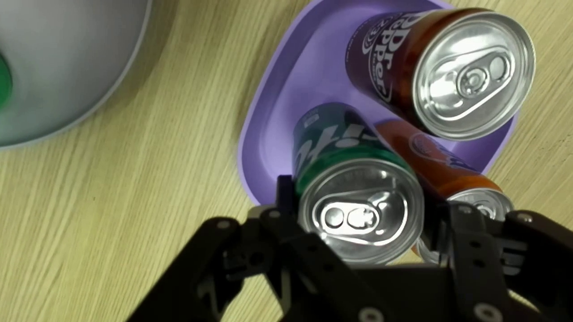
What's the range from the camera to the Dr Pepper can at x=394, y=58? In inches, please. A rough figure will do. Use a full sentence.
The distance from the camera to the Dr Pepper can at x=394, y=58 is 6 inches.
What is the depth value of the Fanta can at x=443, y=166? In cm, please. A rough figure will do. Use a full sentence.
The Fanta can at x=443, y=166 is at a depth of 19 centimeters.
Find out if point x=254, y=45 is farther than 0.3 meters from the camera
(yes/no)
No
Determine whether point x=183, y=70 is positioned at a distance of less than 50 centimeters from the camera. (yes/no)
Yes
